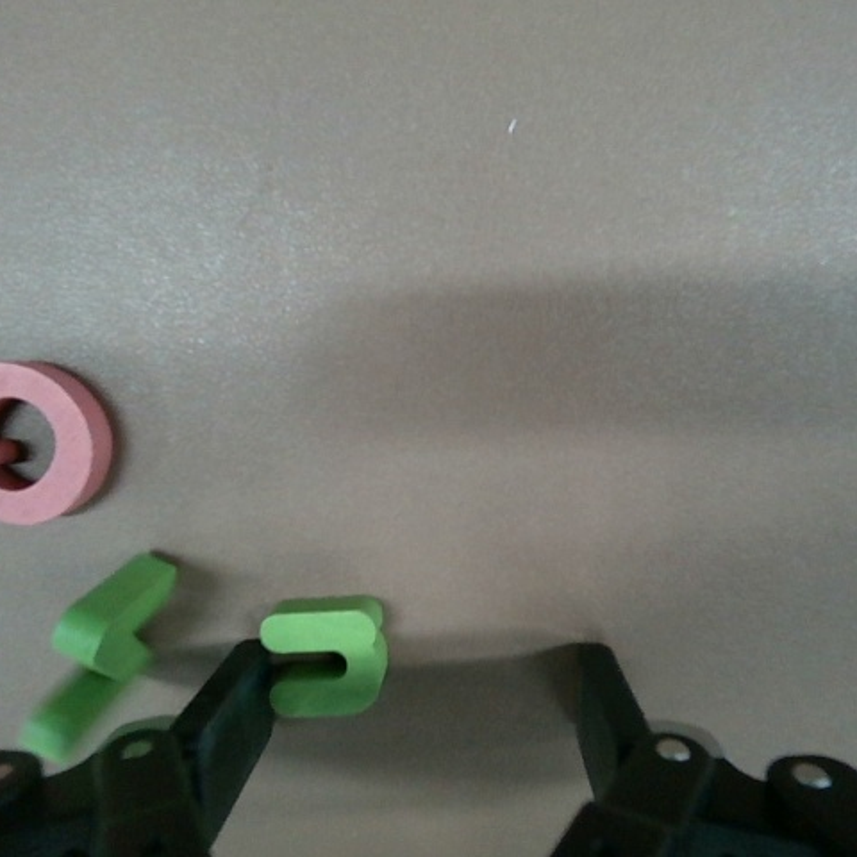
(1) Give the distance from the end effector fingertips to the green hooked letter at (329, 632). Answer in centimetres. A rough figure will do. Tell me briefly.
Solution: Measured at the fingertips, my distance to the green hooked letter at (329, 632) is 4 cm.
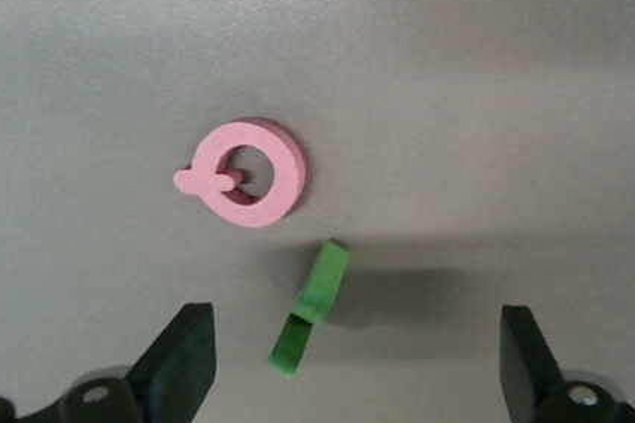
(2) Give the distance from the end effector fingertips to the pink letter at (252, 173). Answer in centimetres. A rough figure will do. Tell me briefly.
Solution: Measured at the fingertips, my distance to the pink letter at (252, 173) is 6 cm.
